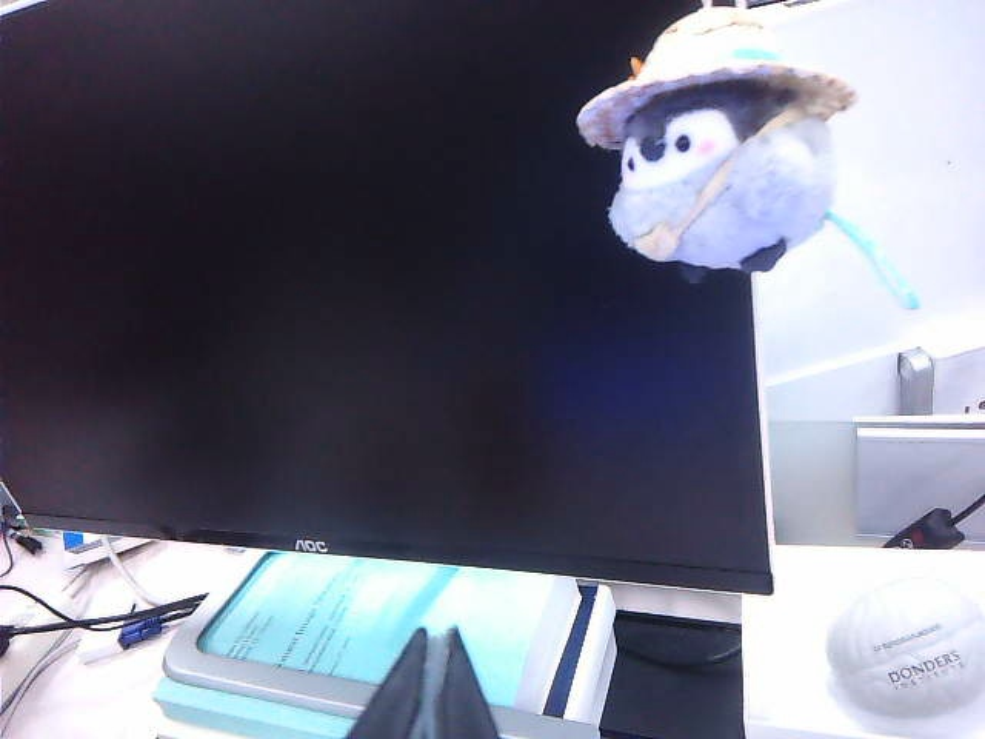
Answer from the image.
### Scanning the photo from its right edge to its left, does the centre come after or before the plush penguin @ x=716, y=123?
after

### A person faces the camera. To push the plush penguin toward the monitor, which way should they slide it, their right or left?
right

### If the hand sits mid-frame, which side of it, left or right, has more room to spare because of the monitor?
right

### After exchanging the positions of the monitor and the plush penguin, would the camera see the plush penguin as the nearer of the two?
no

